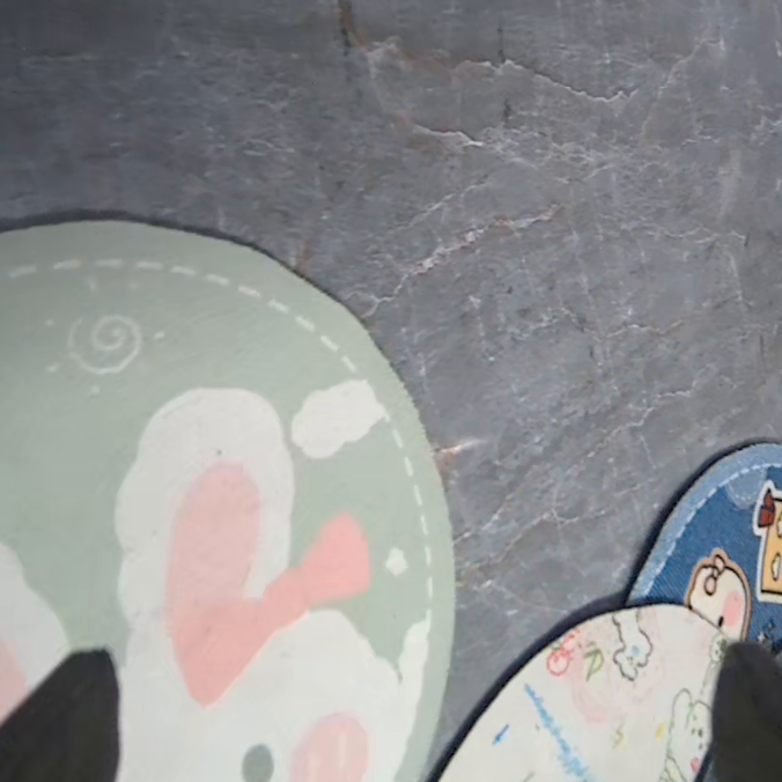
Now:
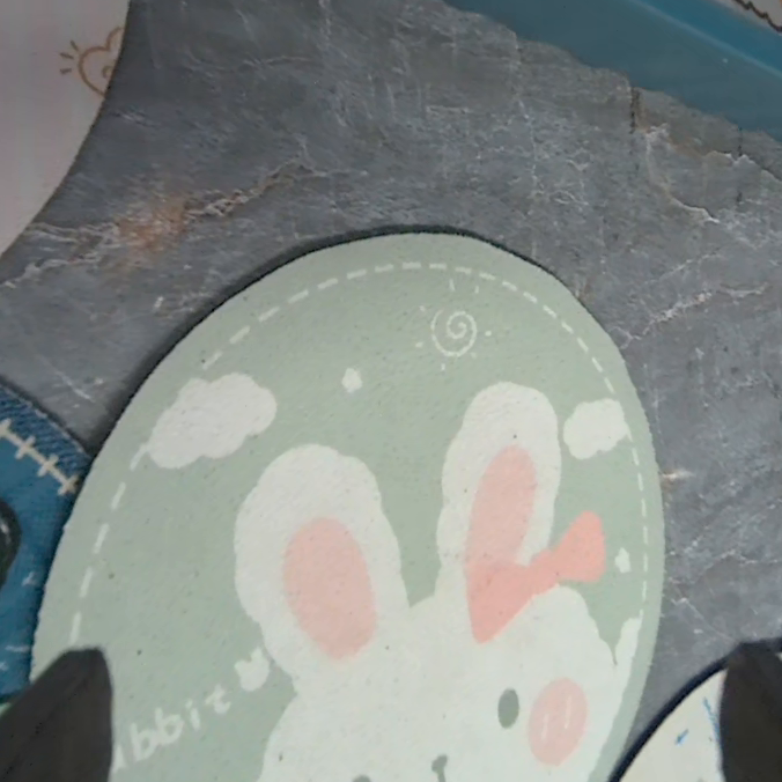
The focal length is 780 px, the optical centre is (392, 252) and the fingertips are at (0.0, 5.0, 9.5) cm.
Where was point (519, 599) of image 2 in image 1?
[255, 641]
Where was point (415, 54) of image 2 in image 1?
out of view
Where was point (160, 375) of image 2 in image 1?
out of view
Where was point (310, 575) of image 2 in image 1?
out of view
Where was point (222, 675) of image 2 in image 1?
out of view
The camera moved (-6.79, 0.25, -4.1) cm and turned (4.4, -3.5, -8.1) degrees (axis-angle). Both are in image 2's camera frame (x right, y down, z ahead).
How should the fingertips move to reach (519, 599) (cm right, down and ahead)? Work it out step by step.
Match in image 1: (255, 641)
Lens distortion: small
Without the rotation = (255, 641) rotated by (-4.4, 3.5, 8.1) degrees = (240, 693)
Parallax in x = 240 - 519 = -279 px
Pixels from centre = 240 - 392 = -152 px
Depth = (focal length · move right - pixels from centre · move ahead) / parallax = (780 · (-6.79) - (-152) · (-4.1)) / (-279) = (-5296.2 - 623.2) / (-279) = -5919.4 / (-279) = 21.2 cm
Right of the camera ≈ 3.5 cm
Down from the camera ≈ 8.9 cm
Offset = (right, down, depth) - fingertips = (3.5, 8.9, 21.2) - (0.0, 5.0, 9.5) = (3.5, 3.9, 11.7) cm
Between the fingers? no
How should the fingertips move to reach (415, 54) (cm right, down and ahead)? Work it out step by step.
Match in image 1: out of view, so can't triangulate
Depth by eye ≈ 19.9 cm
Right of the camera ≈ 0.6 cm
Down from the camera ≈ -4.7 cm
Offset = (right, down, depth) - fingertips = (0.6, -4.7, 19.9) - (0.0, 5.0, 9.5) = (0.6, -9.7, 10.4) cm
Between the fingers? no
